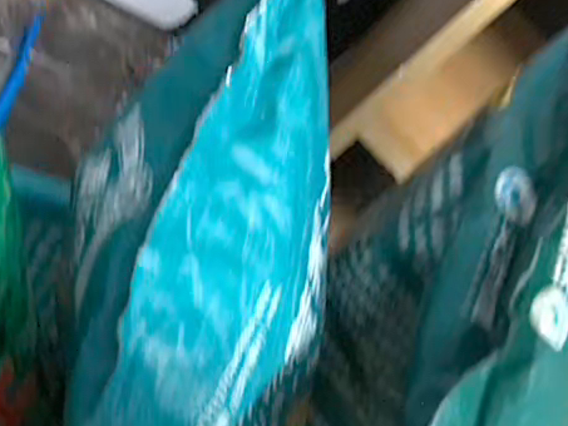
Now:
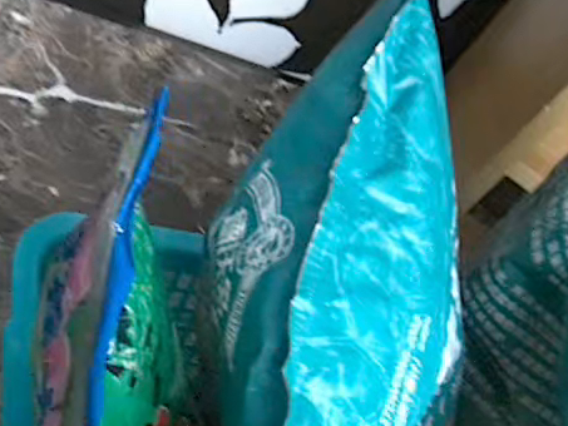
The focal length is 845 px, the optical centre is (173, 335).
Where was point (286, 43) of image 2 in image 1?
[186, 5]
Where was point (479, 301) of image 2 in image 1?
[344, 280]
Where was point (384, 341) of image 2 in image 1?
[230, 307]
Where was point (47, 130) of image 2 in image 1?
out of view
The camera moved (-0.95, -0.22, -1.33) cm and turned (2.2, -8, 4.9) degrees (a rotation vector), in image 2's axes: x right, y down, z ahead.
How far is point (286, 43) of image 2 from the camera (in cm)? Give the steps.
Same point in image 1: (186, 5)
Lens distortion: small, but non-square pixels can throw off triangulation
Depth ≈ 70.2 cm
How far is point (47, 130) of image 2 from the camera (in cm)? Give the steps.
Same point in image 1: out of view, so can't triangulate
Depth ≈ 56.5 cm
